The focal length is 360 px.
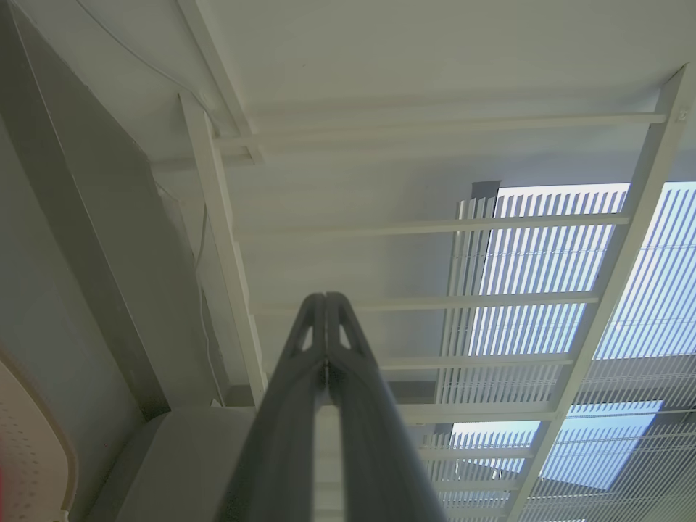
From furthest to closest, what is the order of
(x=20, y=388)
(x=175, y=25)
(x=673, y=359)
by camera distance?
(x=673, y=359) > (x=175, y=25) > (x=20, y=388)

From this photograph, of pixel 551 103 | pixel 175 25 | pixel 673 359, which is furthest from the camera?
pixel 673 359

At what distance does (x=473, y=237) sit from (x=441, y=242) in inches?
6.59

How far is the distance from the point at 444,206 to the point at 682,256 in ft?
2.774

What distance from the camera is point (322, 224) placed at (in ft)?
3.524

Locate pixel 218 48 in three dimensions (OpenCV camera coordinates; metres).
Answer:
(-0.201, -0.333, 0.550)

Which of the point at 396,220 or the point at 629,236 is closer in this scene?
the point at 629,236

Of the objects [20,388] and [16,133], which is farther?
[16,133]

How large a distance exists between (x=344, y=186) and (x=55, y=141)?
0.669m

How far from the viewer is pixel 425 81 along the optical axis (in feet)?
2.130

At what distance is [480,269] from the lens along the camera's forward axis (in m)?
0.994

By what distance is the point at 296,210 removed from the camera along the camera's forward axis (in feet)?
3.460

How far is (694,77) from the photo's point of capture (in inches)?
24.72

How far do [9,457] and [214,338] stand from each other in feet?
2.420

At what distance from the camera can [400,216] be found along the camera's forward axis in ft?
3.503

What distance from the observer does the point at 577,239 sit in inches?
38.00

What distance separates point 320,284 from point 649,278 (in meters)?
1.113

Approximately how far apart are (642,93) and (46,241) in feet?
3.756

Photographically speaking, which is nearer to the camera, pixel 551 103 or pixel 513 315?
pixel 551 103

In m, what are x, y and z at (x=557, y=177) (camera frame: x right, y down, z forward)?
(0.600, -0.237, 1.027)

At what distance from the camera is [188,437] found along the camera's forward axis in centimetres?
68.7

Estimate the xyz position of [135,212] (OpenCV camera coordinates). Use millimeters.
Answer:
(-458, -105, 744)

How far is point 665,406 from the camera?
4.836ft
